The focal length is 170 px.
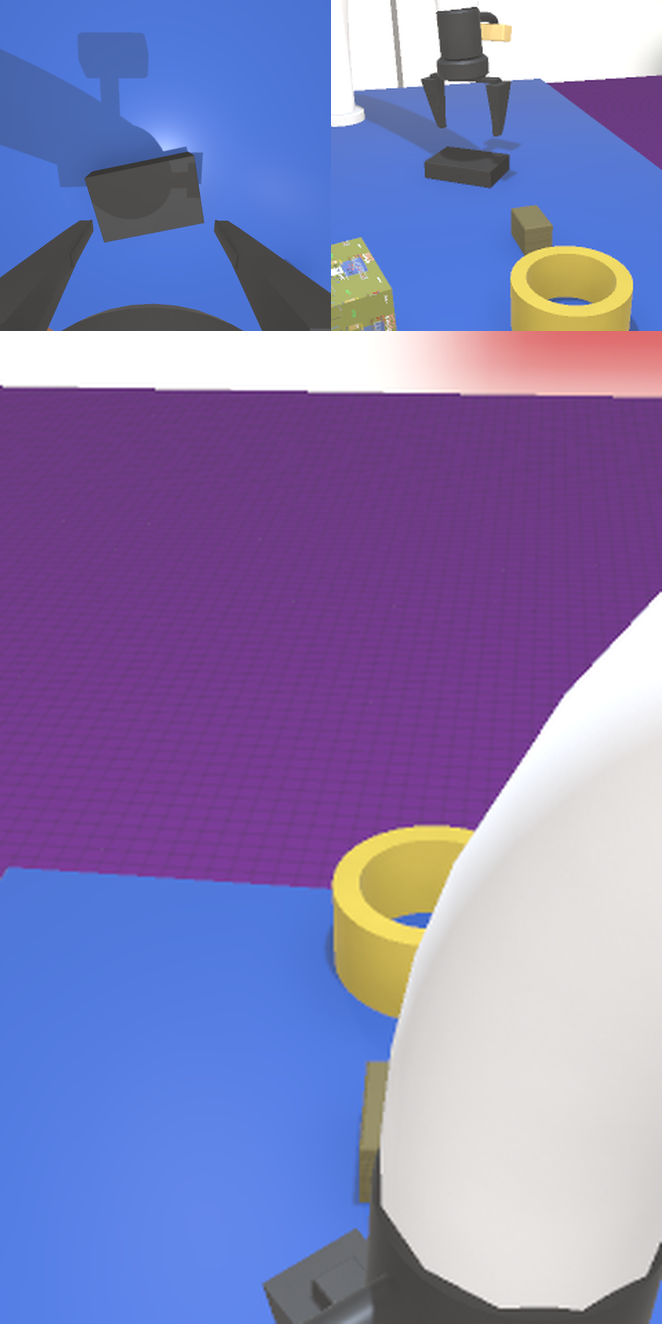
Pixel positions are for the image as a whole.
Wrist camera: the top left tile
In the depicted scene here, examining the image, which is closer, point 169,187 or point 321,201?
point 169,187

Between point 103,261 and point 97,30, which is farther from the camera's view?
point 103,261

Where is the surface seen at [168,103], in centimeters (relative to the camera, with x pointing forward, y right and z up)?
(17.6, 0.2, 6.3)

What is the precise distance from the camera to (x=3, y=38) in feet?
0.476

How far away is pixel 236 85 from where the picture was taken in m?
0.180

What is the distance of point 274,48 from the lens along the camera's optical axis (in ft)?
0.577

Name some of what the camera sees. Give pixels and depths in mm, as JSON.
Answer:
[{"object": "box", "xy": [146, 196], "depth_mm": 168}]

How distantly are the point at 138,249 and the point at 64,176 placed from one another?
0.402ft

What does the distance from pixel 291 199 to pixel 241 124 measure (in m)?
0.111

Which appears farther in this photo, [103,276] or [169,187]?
[103,276]

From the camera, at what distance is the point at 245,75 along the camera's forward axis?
179mm

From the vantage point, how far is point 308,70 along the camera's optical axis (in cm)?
18.5

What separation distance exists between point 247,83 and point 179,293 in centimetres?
26.3

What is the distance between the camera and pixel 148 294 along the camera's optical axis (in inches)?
8.96

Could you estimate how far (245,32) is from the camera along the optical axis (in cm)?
16.9

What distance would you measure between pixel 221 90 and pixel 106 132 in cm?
12.4

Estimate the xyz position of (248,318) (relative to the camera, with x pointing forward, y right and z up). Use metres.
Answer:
(0.254, 0.114, -0.214)

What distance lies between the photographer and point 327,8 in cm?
17.4
